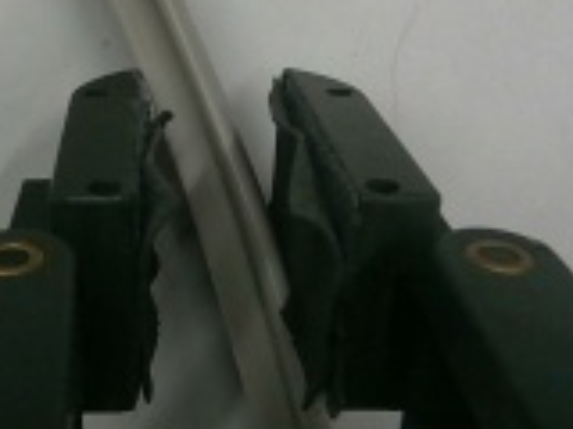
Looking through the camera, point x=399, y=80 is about 11 cm away.
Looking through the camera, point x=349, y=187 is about 8 cm away.
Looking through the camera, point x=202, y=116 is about 10 cm away.
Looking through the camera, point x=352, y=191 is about 8 cm away.
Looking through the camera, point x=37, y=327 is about 6 cm away.
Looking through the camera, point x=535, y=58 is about 12 cm away.
